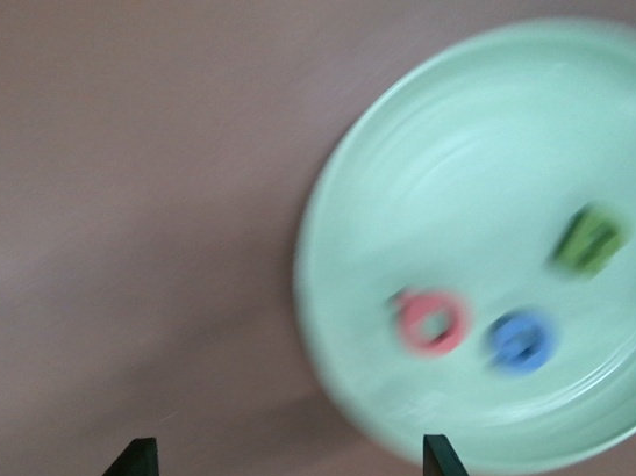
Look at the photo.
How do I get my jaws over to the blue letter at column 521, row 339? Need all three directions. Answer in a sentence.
Using the gripper's own axes, the move from the fingertips to the blue letter at column 521, row 339 is 11.1 cm right, 2.3 cm up and 6.1 cm forward.
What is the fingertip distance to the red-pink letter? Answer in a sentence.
The red-pink letter lies roughly 9.5 cm from the fingertips.
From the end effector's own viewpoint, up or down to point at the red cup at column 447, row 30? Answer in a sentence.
The camera can't see the red cup from here.
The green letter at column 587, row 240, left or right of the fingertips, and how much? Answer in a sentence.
The arm's lateral step to align the jaws with the green letter at column 587, row 240 is 13.9 cm right.
